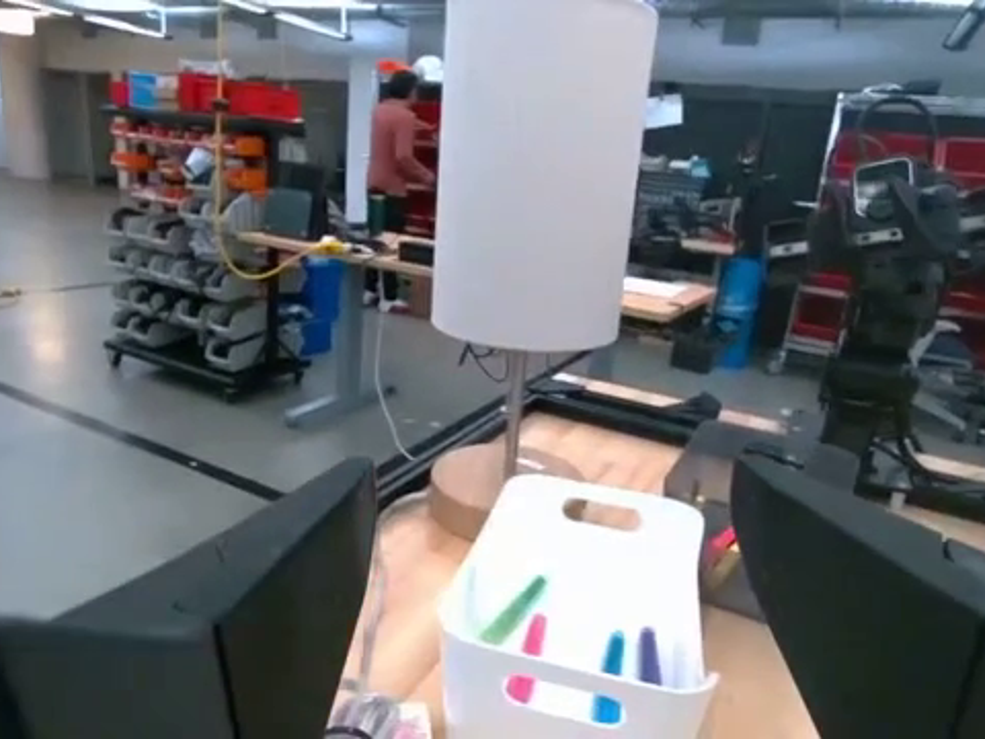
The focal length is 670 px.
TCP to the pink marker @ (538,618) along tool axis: 26.8 cm
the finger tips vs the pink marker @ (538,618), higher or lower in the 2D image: higher
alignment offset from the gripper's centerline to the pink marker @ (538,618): right by 1.5 cm, down by 25.1 cm
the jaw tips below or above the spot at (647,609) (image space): above
